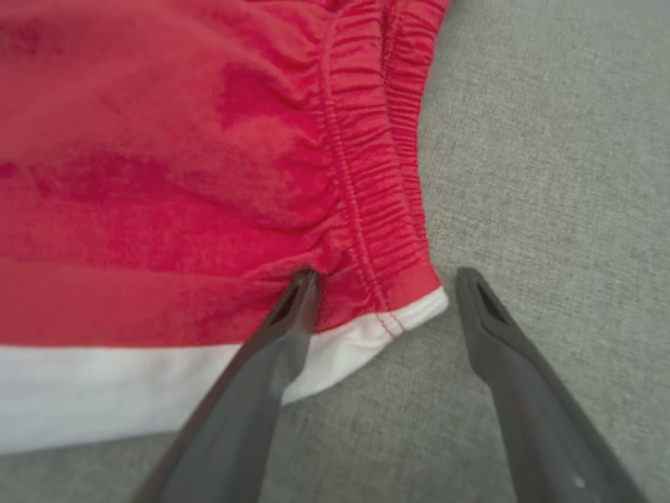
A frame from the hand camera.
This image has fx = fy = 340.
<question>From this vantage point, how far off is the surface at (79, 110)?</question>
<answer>It's about 4.2 inches away.</answer>
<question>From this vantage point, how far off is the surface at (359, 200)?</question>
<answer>It's about 4.0 inches away.</answer>
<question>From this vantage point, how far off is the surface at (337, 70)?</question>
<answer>It's about 4.3 inches away.</answer>
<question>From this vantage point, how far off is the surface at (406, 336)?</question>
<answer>It's about 3.7 inches away.</answer>
